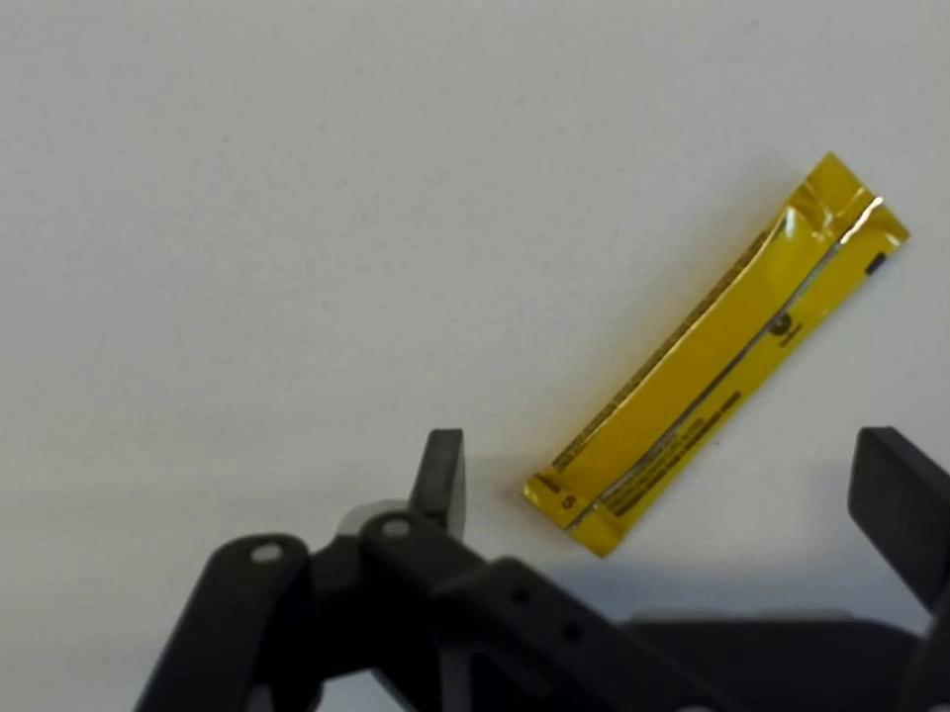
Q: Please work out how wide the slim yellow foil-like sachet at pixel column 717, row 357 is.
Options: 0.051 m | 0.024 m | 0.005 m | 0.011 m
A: 0.024 m
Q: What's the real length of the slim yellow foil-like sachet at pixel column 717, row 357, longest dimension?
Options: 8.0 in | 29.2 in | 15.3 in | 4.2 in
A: 4.2 in
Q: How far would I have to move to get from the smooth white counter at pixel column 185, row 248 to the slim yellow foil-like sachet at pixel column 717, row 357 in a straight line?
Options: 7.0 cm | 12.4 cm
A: 12.4 cm
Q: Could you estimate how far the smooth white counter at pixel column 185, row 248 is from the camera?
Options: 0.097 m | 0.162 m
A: 0.162 m
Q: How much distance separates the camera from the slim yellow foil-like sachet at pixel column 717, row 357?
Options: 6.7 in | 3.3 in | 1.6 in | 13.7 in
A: 6.7 in
